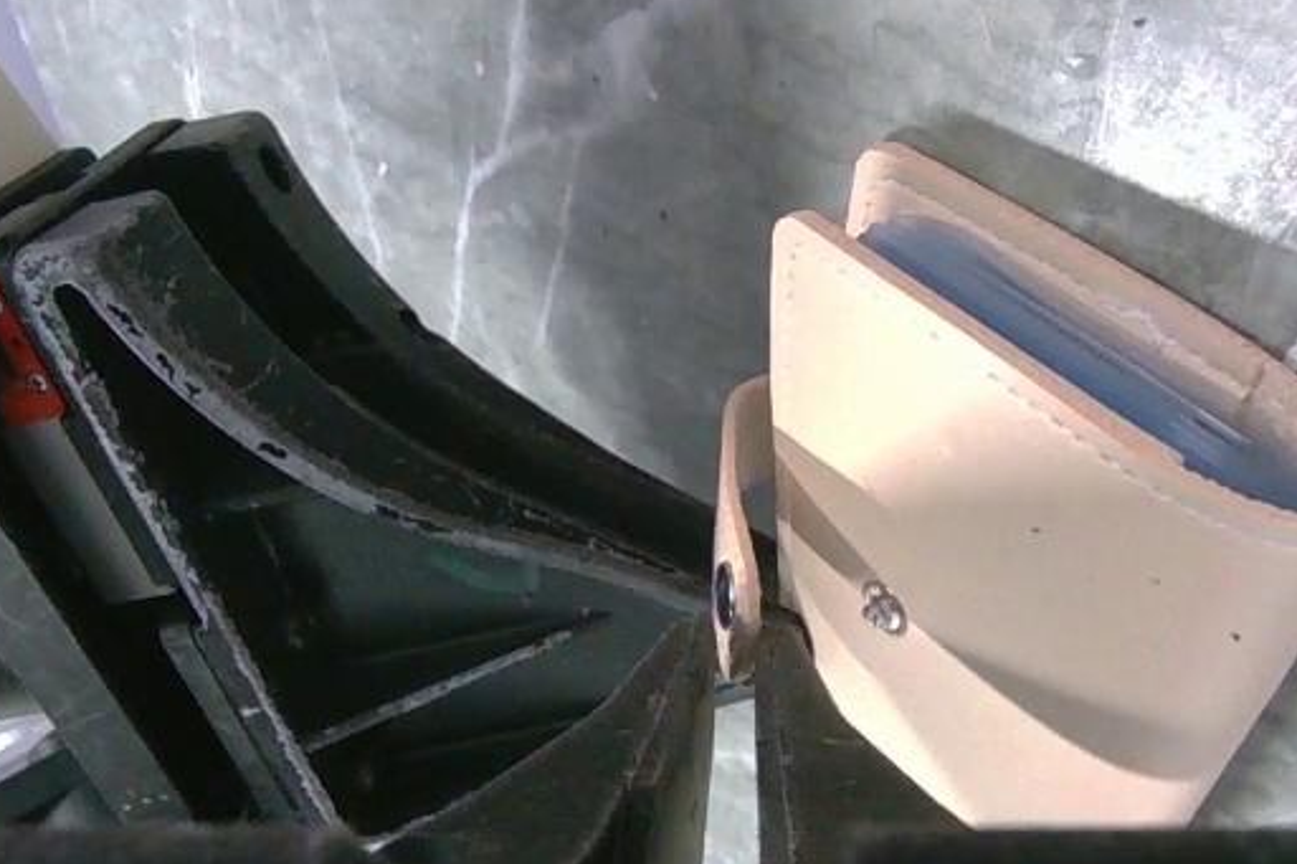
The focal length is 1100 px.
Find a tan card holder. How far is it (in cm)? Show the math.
Pixel: (1065, 606)
Endpoints: (771, 368), (1276, 688)
Span in pixels = √((1276 − 771)² + (688 − 368)²) = 598 px
Real span ≈ 7.2 cm
Depth = focal length × real span / span in pixels = 1100 × 7.2 / 598 = 13.2 cm
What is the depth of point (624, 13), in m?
0.171
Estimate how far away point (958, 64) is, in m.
0.131
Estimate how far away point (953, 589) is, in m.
0.135
